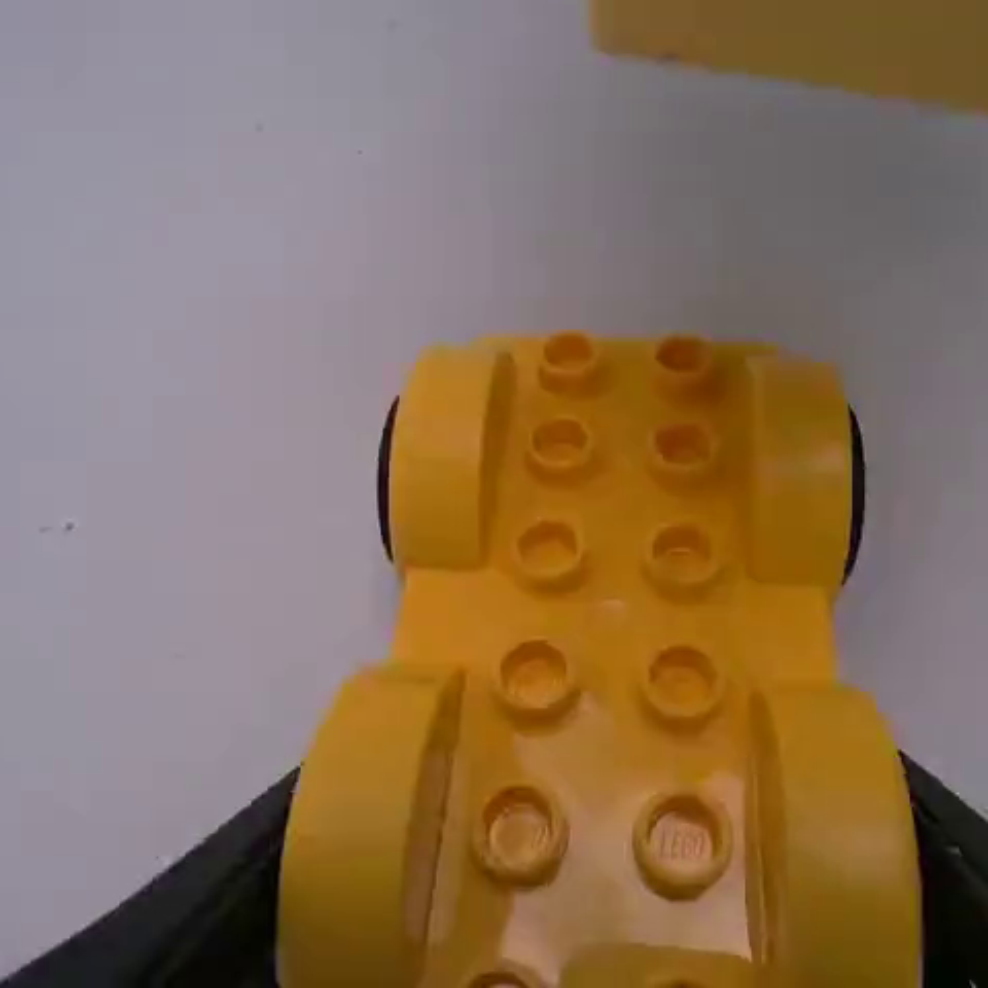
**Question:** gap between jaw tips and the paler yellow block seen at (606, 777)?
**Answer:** 1.7 centimeters.

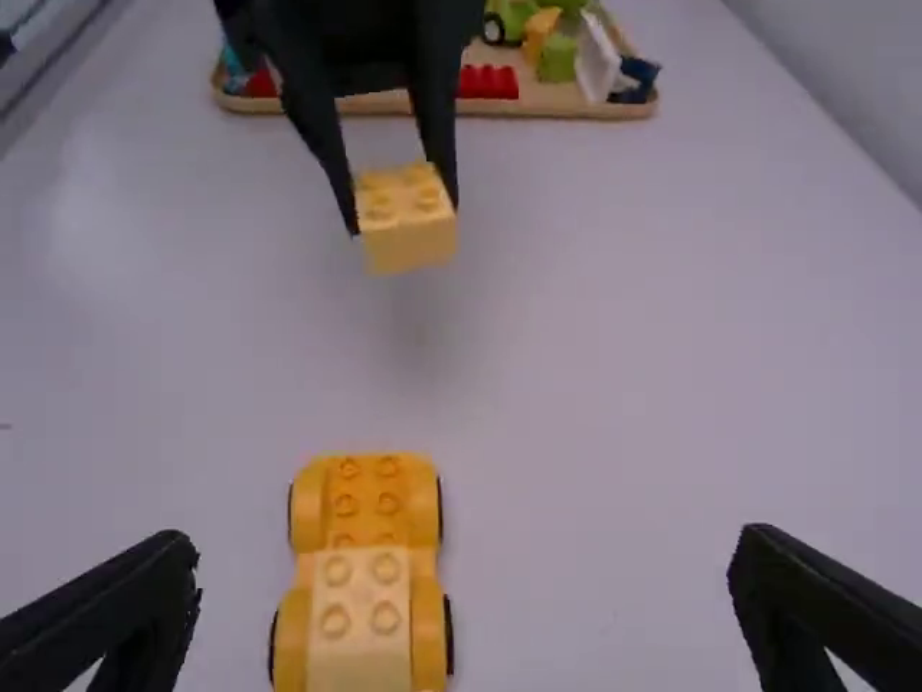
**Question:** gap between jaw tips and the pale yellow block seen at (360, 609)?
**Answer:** 10.9 centimeters.

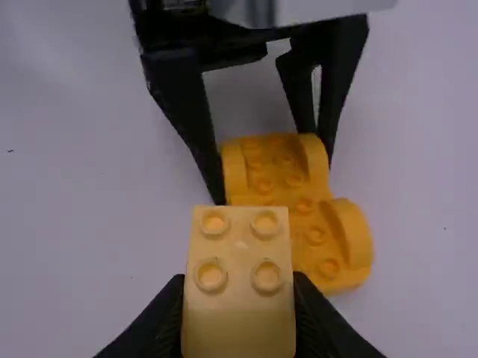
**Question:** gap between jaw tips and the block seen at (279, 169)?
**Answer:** 7.9 centimeters.

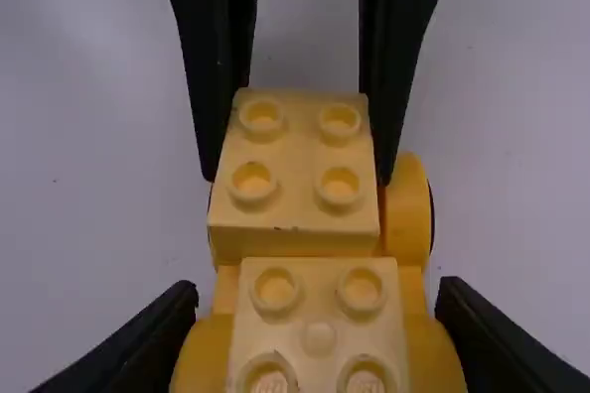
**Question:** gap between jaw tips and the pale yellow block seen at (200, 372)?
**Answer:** 3.4 centimeters.

